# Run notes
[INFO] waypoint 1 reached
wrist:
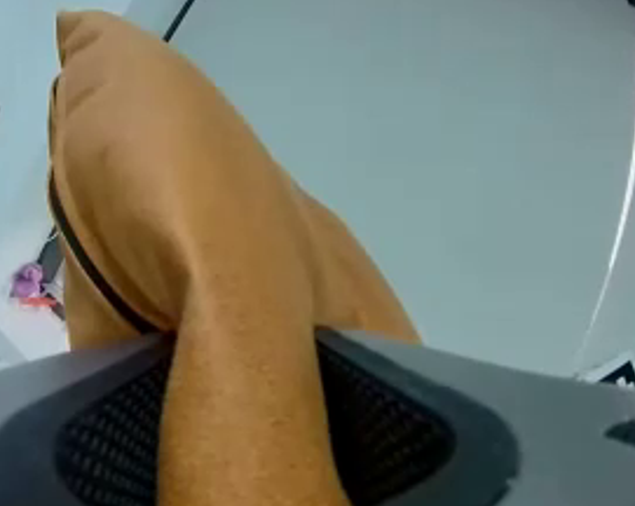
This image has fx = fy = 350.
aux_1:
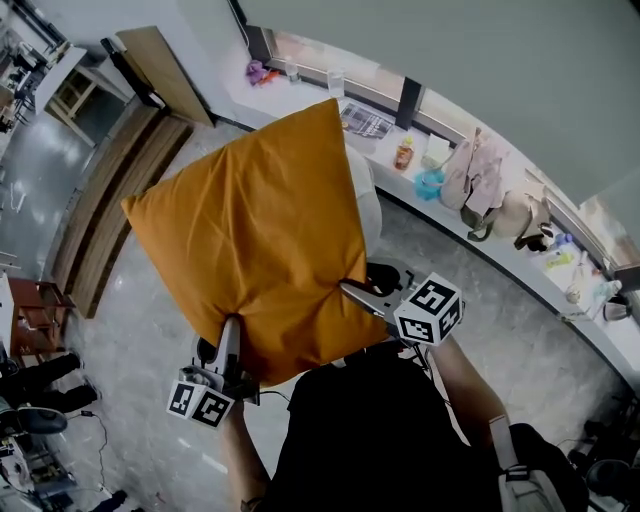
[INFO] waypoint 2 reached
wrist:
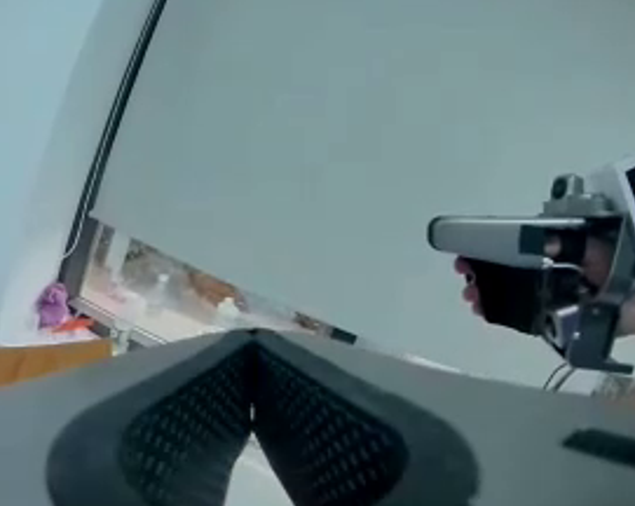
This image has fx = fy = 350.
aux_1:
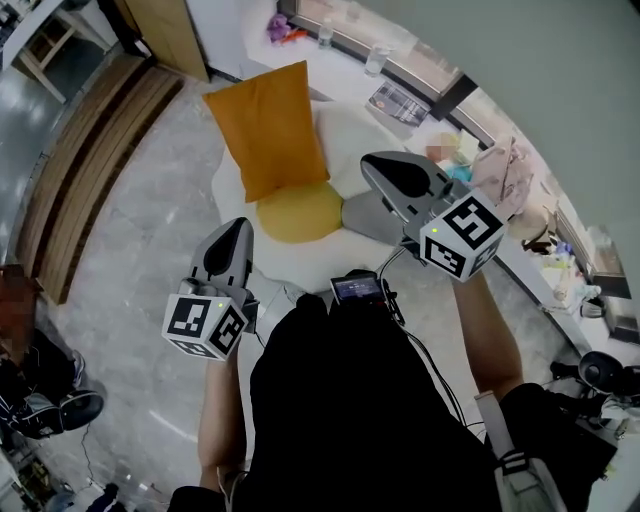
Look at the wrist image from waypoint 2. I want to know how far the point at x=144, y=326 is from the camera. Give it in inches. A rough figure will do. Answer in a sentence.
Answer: The estimated depth of the point at x=144, y=326 from the camera is 50in.
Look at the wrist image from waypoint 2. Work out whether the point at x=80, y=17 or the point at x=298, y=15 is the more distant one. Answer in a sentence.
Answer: Between the point at x=80, y=17 and the point at x=298, y=15, the more distant from the lens is the point at x=298, y=15.
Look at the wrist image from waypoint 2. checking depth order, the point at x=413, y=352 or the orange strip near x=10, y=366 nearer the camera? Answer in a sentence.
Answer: Comparing how far the point at x=413, y=352 and the orange strip near x=10, y=366 are from the camera, the nearer is the orange strip near x=10, y=366.
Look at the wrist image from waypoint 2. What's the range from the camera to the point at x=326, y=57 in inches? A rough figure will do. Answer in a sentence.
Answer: The point at x=326, y=57 has a depth from the camera of 36in.
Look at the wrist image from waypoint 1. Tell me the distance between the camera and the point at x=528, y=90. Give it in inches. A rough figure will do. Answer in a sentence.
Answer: In camera coordinates, the point at x=528, y=90 has a depth of 40in.
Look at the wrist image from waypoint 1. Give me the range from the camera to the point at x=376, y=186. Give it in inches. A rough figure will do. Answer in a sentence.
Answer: The depth of the point at x=376, y=186 is 41in.
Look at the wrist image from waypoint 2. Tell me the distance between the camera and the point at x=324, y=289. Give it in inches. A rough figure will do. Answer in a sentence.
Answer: The distance from the camera to the point at x=324, y=289 is 41in.
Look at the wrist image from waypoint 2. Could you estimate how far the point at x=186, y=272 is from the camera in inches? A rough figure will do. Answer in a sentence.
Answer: The estimated depth of the point at x=186, y=272 from the camera is 51in.
